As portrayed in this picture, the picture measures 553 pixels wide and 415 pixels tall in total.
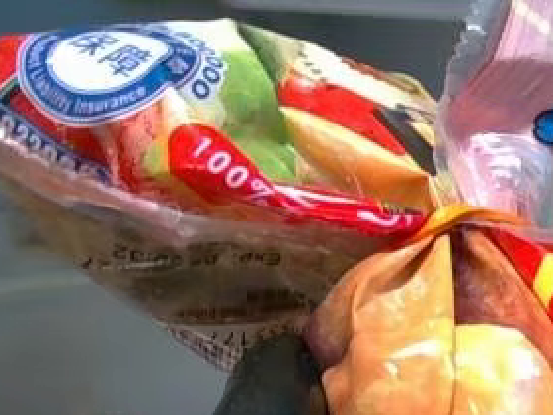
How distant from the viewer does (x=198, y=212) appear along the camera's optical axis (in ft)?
0.300

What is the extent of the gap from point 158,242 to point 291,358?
25 millimetres

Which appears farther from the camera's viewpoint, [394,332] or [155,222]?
[155,222]

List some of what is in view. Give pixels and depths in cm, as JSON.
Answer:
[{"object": "snack bag", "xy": [395, 287], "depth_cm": 7.5}]

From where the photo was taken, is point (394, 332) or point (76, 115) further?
point (76, 115)

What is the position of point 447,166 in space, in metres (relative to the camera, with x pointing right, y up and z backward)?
(0.020, 0.005, -0.092)

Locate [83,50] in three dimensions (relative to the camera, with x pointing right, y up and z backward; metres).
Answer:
(-0.022, 0.018, -0.099)

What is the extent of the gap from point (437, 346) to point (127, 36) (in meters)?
0.055

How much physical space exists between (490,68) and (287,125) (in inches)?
1.00

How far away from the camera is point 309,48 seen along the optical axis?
11.1cm

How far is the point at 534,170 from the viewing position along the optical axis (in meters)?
0.096

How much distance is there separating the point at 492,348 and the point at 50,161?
0.053 m

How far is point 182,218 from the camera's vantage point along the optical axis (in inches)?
3.59

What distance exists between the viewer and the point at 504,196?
0.091m

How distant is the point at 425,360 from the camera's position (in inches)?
2.62

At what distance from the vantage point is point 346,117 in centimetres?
10.1

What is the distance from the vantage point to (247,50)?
0.103 metres
